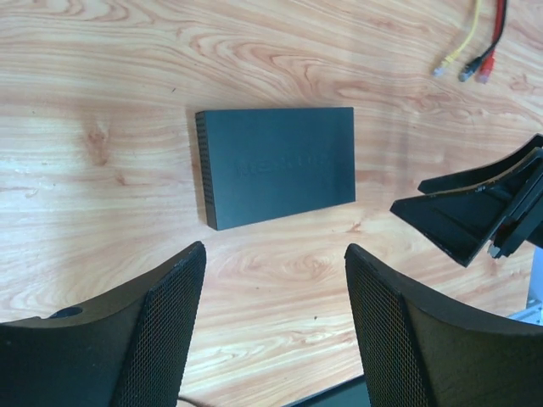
From the look of it, the spot at pixel column 230, row 137 is 27.3 cm from the camera.
Of the spot at pixel column 97, row 119 and the spot at pixel column 366, row 377, the one farther from the camera is the spot at pixel column 97, row 119.
Ranking the spot at pixel column 14, row 180 and the spot at pixel column 325, row 169 by depth, the farther comes out as the spot at pixel column 325, row 169.
The camera is separated from the spot at pixel column 103, row 154 by 24.9 cm.
The distance from the camera to the spot at pixel column 153, row 103 comes out to 26.3 cm.
